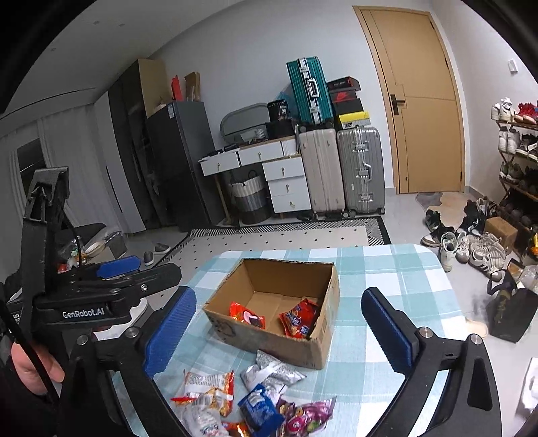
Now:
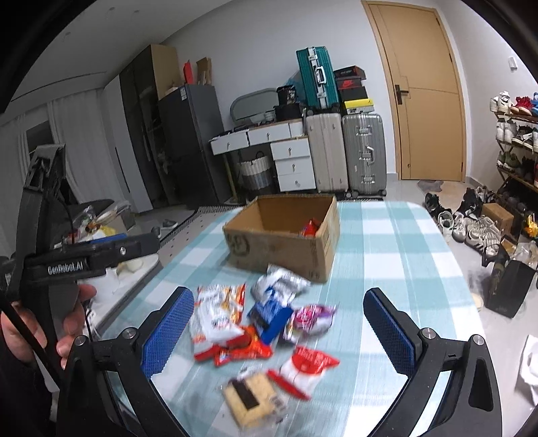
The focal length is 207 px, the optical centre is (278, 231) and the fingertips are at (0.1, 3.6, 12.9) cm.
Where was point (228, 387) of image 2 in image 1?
out of view
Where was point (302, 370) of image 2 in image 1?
out of view
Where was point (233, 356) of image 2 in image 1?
out of view
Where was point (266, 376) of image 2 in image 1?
out of view
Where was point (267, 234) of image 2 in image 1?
[255, 329]
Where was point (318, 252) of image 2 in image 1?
[313, 351]
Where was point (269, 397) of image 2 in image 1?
out of view
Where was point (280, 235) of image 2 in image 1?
[271, 333]
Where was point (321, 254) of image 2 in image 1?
[316, 352]
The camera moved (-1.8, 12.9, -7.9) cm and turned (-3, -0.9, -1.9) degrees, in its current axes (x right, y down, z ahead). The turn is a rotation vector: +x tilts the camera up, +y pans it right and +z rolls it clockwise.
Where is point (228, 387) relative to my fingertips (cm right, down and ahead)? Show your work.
Match in image 1: out of view, so can't triangulate
Depth ≈ 21.7 cm
Right of the camera ≈ -6.8 cm
Down from the camera ≈ 21.2 cm
Offset = (right, down, depth) - fingertips = (-6.8, 21.2, 21.7) - (0.1, 3.6, 12.9) = (-6.9, 17.6, 8.8) cm
Between the fingers? no
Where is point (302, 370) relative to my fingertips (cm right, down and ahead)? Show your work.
Match in image 1: out of view, so can't triangulate
Depth ≈ 22.1 cm
Right of the camera ≈ 3.1 cm
Down from the camera ≈ 17.8 cm
Offset = (right, down, depth) - fingertips = (3.1, 17.8, 22.1) - (0.1, 3.6, 12.9) = (3.0, 14.2, 9.2) cm
Between the fingers? no
